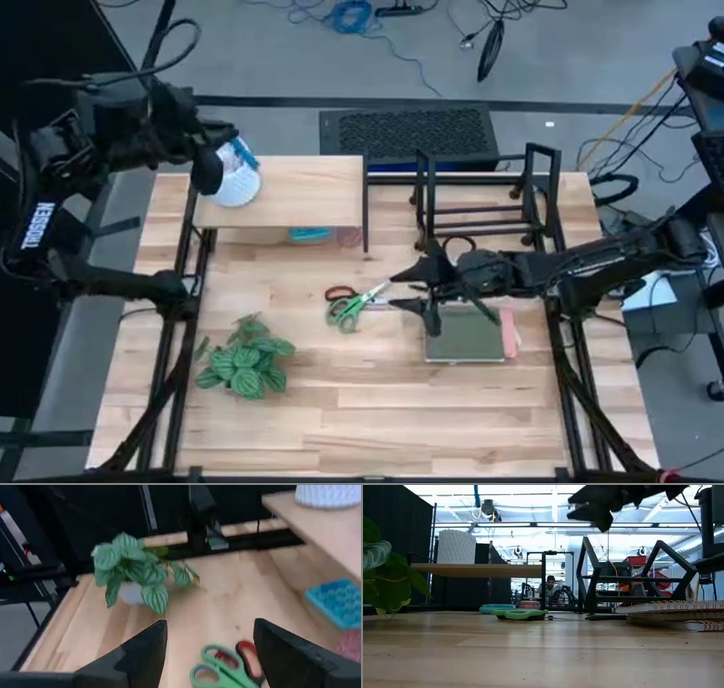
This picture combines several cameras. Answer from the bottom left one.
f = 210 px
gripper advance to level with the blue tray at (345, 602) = 245 mm.
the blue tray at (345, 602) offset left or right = Right: 266 mm.
